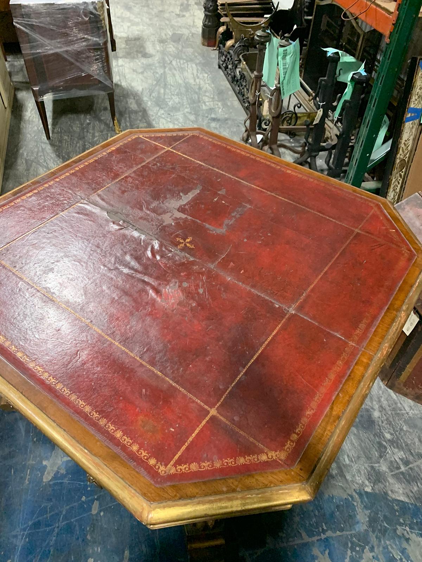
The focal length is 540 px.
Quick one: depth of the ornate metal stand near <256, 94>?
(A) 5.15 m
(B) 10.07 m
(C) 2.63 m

C

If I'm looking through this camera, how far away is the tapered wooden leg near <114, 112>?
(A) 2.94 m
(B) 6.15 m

A

